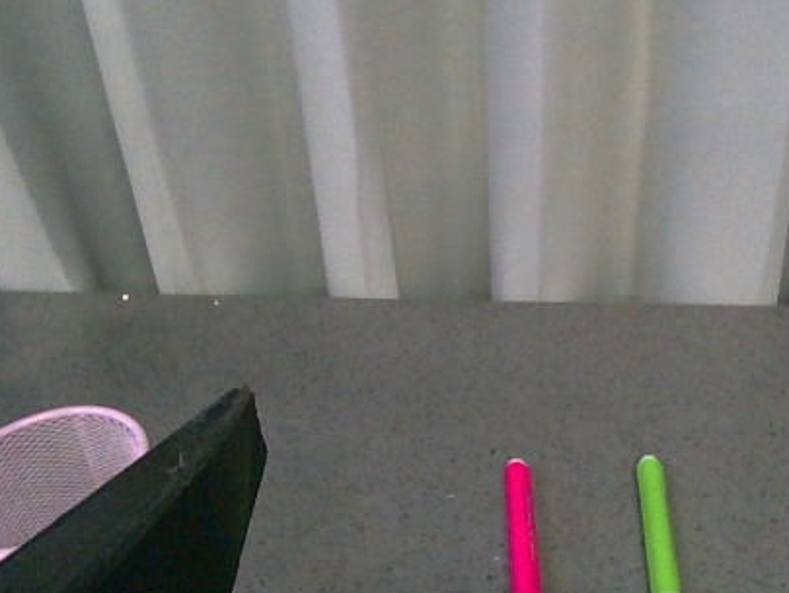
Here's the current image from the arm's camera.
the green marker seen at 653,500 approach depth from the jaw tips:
9.4 in
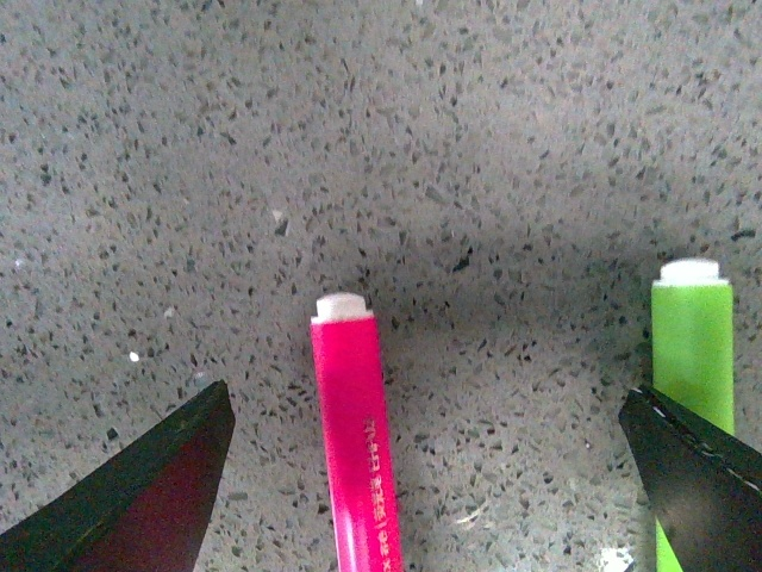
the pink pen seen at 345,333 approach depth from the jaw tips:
0.5 in
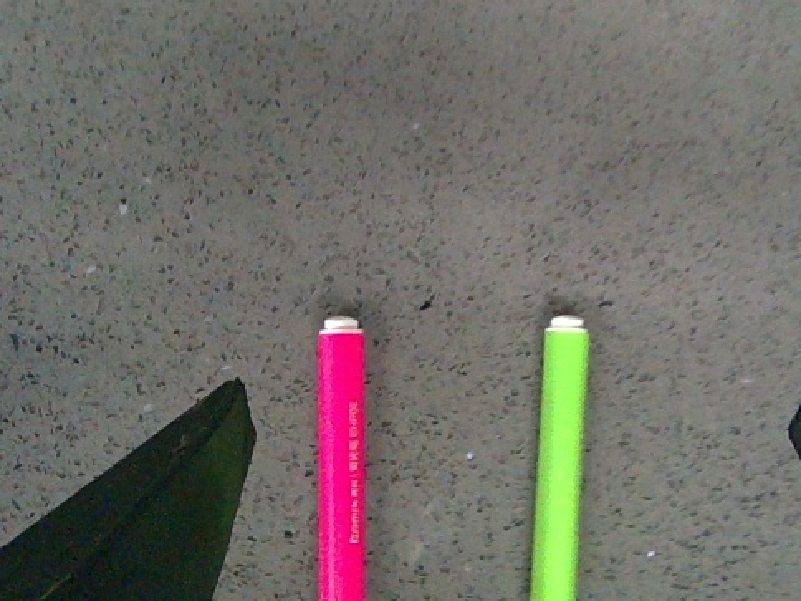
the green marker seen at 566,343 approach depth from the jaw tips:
4.3 in
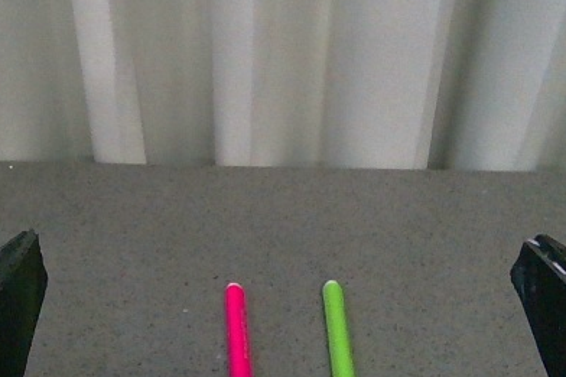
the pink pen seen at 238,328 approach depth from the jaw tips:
8.9 in
